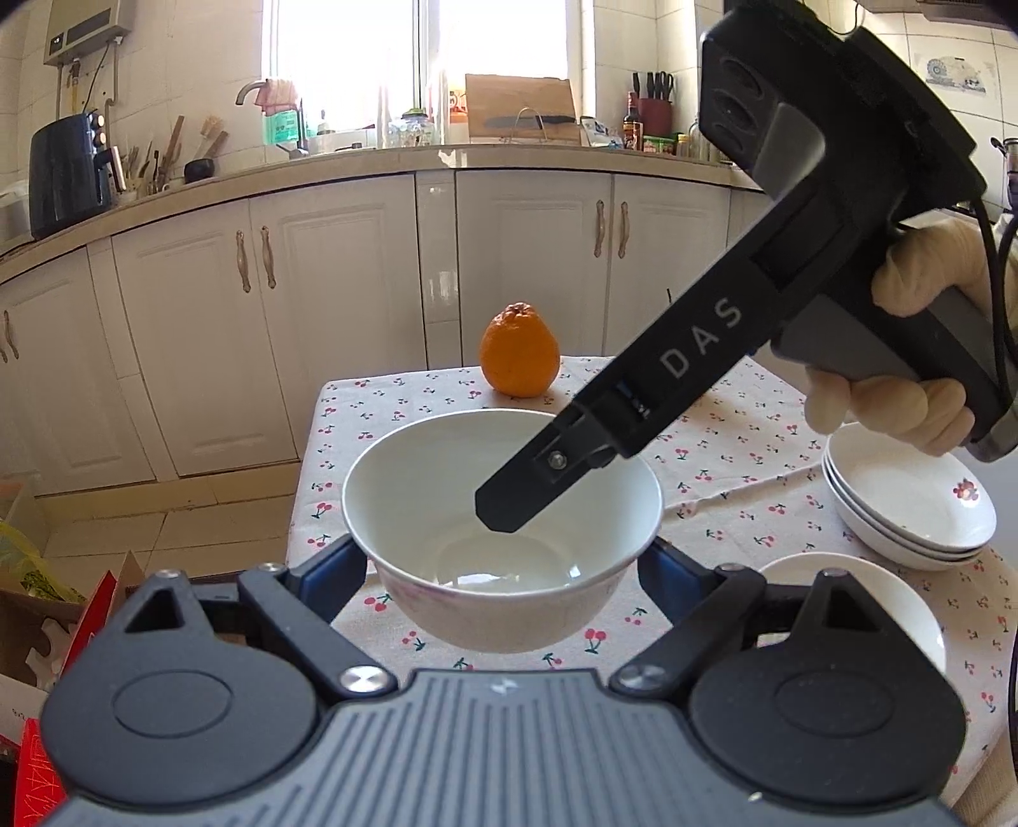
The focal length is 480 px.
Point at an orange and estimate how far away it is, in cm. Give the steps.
Location: (520, 355)
Edges: (493, 318), (544, 392)
Apparent span = √((544 - 493)² + (392 - 318)²) = 90 px
Physical span ≈ 8.9 cm
Depth = focal length × physical span / apparent span = 480 × 8.9 / 90 = 47.5 cm
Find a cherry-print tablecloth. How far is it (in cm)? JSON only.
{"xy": [732, 445], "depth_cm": 40.9}
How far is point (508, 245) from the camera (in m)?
1.04
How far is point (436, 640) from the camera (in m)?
0.24
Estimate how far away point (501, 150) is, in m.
0.88
